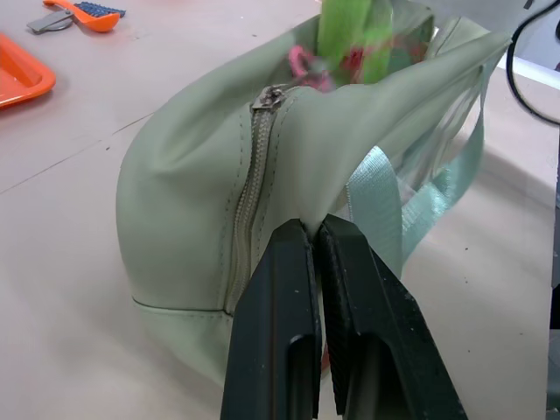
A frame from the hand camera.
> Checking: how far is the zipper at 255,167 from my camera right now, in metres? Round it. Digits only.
0.11
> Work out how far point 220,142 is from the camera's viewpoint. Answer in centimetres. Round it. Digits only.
11
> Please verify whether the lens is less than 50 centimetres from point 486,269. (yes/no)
yes
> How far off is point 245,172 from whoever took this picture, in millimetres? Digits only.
111
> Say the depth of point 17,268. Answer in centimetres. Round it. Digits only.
21
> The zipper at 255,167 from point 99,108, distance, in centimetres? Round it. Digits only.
29
